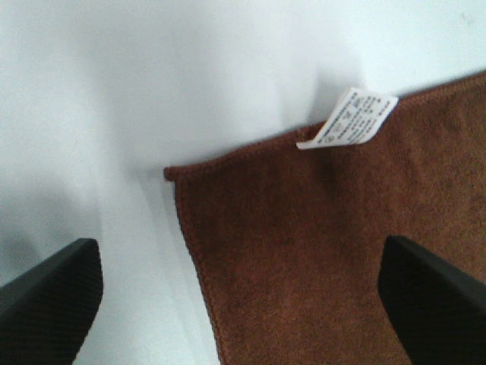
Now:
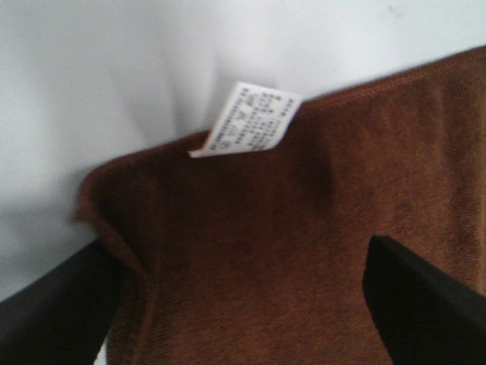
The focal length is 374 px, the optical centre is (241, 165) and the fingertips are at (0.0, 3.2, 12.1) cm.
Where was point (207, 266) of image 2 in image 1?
[309, 242]
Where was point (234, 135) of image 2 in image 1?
[338, 131]
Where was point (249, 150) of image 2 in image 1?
[346, 144]
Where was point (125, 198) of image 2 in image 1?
[244, 180]
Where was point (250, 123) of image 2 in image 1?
[352, 121]
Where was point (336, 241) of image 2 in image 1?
[418, 228]
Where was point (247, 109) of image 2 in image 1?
[353, 110]
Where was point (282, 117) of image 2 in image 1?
[378, 116]
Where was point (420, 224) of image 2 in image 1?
out of view
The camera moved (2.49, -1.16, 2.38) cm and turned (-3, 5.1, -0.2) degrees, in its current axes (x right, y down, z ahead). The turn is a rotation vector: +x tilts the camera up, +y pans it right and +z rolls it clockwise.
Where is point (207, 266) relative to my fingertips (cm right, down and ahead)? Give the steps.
In image 1: (309, 242)
Lens distortion: small
Corrected for the turn = (309, 242) rotated by (3, -5.1, 0.2) degrees = (274, 221)
Shift in x = 274 - 207 = 67 px
Pixels from centre = 274 - 241 = 33 px
Depth = (focal length * move right - pixels from centre * move ahead) / shift = (374 * 2.49 - 33 * 2.38) / 67 = (931.26 - 78.54) / 67 = 852.72 / 67 = 12.7 cm
Right of the camera = (x - centre x) * depth / focal length = (207 - 241) * 12.7 / 374 = -1.2 cm
Down from the camera = (y - centre y) * depth / focal length = (266 - 165) * 12.7 / 374 = 3.4 cm
From the fingertips = (right, down, depth) - fingertips = (-1.2, 3.4, 12.7) - (0.0, 3.2, 12.1) = (-1.2, 0.2, 0.6) cm
Would closing now pinch that exact spot? maybe
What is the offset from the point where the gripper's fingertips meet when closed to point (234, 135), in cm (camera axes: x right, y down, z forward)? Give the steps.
In image 1: (338, 131)
Lens distortion: small
Corrected for the turn = (338, 131) rotated by (3, -5.1, 0.2) degrees = (304, 112)
Shift in x = 304 - 234 = 70 px
Pixels from centre = 304 - 241 = 63 px
Depth = (focal length * move right - pixels from centre * move ahead) / shift = (374 * 2.49 - 63 * 2.38) / 70 = (931.26 - 149.94) / 70 = 781.32 / 70 = 11.2 cm
Right of the camera = (x - centre x) * depth / focal length = (234 - 241) * 11.2 / 374 = -0.2 cm
Down from the camera = (y - centre y) * depth / focal length = (135 - 165) * 11.2 / 374 = -0.9 cm
From the fingertips = (right, down, depth) - fingertips = (-0.2, -0.9, 11.2) - (0.0, 3.2, 12.1) = (-0.2, -4.1, -0.9) cm
Would closing now pinch that exact spot? no
